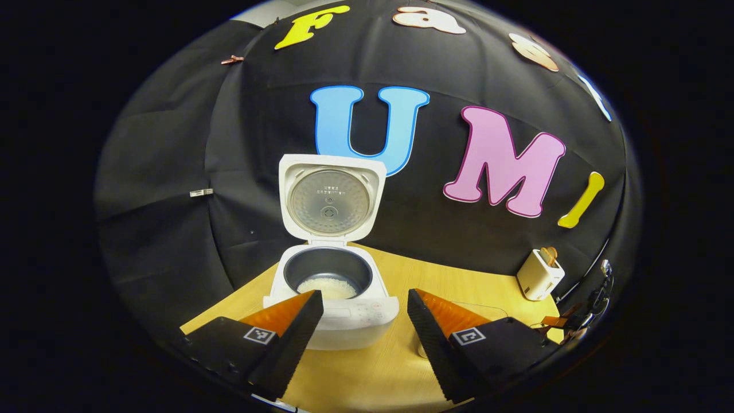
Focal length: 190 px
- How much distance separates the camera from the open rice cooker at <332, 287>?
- roughly 0.468 meters
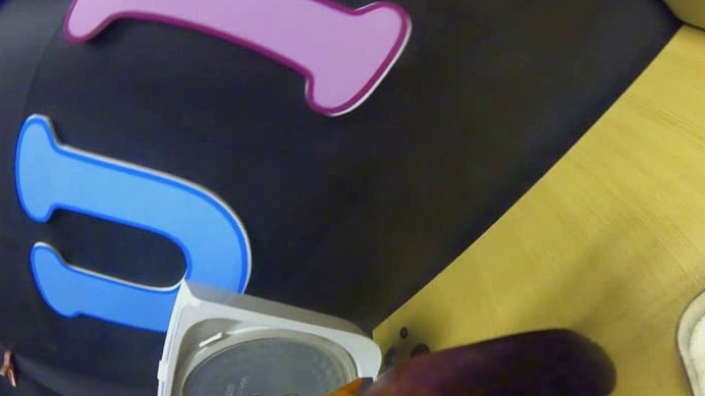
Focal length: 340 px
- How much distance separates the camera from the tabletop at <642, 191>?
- roughly 0.292 meters
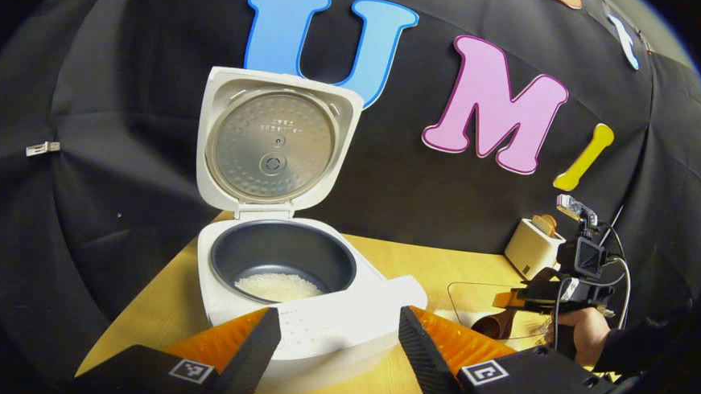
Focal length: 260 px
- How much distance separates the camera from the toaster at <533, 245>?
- roughly 0.645 meters
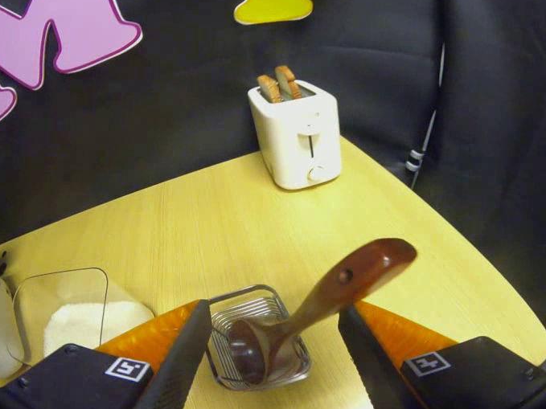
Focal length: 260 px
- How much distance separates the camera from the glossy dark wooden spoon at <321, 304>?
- roughly 0.124 meters
